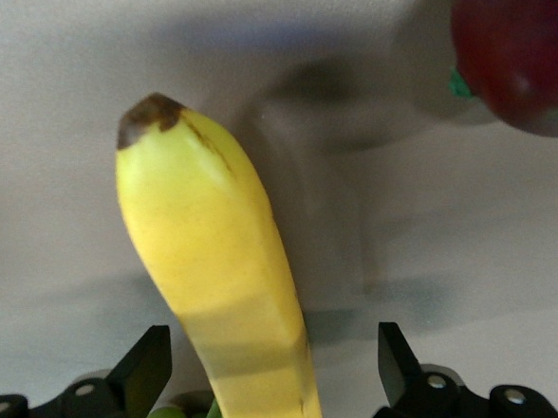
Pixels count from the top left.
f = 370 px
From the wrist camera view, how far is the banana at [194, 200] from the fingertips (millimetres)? 102 millimeters
